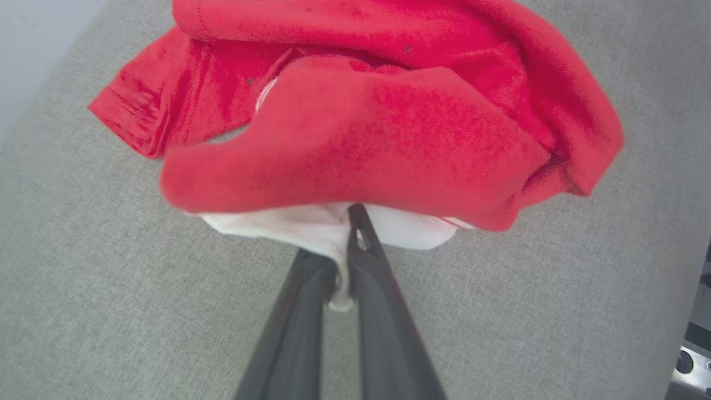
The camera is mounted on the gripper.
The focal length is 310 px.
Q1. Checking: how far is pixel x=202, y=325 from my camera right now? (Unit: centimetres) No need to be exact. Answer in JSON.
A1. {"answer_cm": 17}

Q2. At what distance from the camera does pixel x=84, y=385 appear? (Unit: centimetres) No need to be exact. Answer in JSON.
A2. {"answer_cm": 17}

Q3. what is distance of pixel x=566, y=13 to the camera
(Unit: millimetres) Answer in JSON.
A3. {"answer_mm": 216}

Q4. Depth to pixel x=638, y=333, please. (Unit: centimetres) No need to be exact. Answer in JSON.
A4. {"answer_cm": 18}

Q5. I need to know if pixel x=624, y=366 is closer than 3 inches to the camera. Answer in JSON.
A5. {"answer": false}

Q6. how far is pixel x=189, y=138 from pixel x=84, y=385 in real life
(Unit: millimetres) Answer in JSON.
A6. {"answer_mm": 155}

